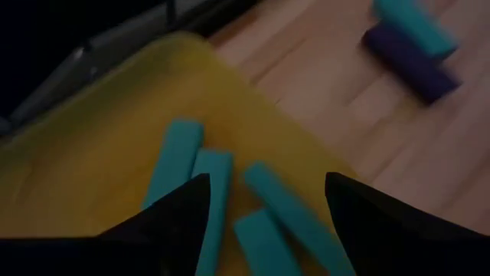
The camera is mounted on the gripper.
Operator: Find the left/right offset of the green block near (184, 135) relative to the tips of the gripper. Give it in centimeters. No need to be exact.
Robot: left 5 cm
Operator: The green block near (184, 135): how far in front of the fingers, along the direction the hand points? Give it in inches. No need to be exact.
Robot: about 2 in
